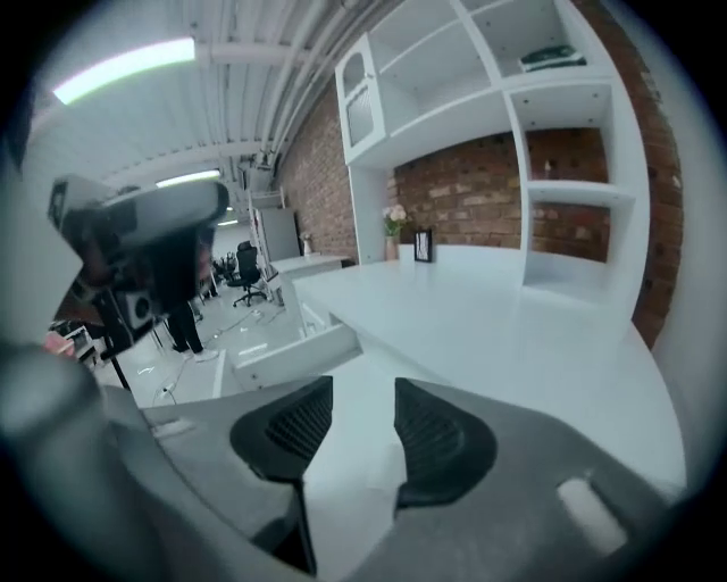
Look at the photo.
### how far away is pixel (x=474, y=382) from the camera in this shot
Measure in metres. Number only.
0.151

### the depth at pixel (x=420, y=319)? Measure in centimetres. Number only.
29.6

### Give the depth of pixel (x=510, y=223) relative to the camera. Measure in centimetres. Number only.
53.7

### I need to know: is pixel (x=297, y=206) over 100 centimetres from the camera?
yep

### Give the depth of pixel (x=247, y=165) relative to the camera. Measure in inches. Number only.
104.4

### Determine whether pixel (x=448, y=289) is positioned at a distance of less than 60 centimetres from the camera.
yep

